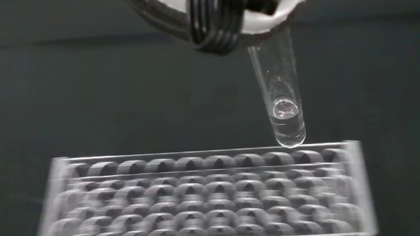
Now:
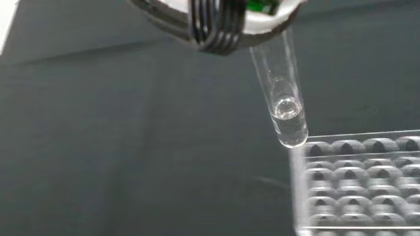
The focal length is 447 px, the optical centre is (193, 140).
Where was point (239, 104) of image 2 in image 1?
[21, 123]
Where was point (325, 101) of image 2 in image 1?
[105, 123]
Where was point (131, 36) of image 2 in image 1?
out of view
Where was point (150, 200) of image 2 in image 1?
out of view
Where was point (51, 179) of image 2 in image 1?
out of view
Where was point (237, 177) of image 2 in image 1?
[8, 199]
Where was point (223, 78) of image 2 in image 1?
[8, 95]
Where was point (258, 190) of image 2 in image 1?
[28, 212]
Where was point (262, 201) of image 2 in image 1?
[30, 223]
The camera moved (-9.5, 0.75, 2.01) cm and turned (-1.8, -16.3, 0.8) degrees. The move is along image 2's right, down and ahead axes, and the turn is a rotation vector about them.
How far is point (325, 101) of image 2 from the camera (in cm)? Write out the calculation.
Match in image 1: (105, 123)
Lens distortion: small
With the camera's turn undone = (105, 123) rotated by (1.8, 16.3, -0.8) degrees = (233, 110)
Parallax in x = 233 − 325 = -92 px
Pixels from centre = 233 − 193 = 40 px
Depth = (focal length × move right − pixels from centre × move ahead) ÷ parallax = (447 × (-9.5) − 40 × 2.01) ÷ (-92) = (-4246.5 − 80.4) ÷ (-92) = -4326.9 ÷ (-92) = 47.0 cm
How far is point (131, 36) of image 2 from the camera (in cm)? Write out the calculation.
Match in image 1: out of view, so can't triangulate
Depth ≈ 61.8 cm
